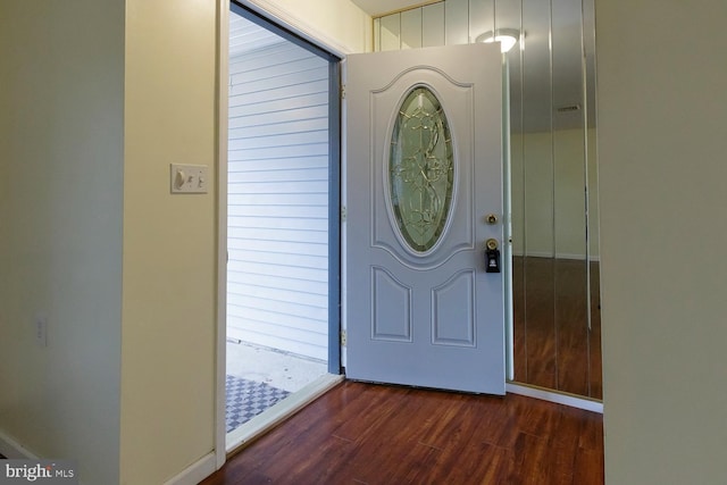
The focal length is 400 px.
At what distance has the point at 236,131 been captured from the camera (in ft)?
11.5

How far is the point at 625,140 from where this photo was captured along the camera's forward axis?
0.69m

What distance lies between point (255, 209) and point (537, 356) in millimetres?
2446

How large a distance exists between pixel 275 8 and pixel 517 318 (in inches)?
85.7

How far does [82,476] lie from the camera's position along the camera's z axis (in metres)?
1.49

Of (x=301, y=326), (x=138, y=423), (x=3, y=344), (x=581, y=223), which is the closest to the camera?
(x=138, y=423)

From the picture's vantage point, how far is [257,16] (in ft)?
6.61

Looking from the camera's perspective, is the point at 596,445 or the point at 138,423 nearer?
the point at 138,423

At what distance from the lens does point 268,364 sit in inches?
122

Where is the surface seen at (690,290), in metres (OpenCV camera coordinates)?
(0.52, 0.08, 0.64)

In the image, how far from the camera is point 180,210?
1.56 m

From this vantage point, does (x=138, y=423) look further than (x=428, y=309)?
No

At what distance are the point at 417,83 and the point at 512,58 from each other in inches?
22.6

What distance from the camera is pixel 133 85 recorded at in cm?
138

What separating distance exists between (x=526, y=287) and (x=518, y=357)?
0.44 m

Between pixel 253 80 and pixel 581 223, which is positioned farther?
pixel 253 80

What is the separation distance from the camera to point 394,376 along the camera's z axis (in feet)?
8.39

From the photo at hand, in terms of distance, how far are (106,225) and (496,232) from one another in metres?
1.94

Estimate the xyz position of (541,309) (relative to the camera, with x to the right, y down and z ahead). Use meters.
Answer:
(1.05, 0.39, 2.38)

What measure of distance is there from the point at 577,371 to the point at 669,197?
1.99 m

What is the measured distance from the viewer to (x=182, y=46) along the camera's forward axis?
1.55m

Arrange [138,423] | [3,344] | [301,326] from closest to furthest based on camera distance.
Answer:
[138,423] → [3,344] → [301,326]

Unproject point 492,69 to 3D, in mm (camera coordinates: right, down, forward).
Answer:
(752, -1008, 2361)
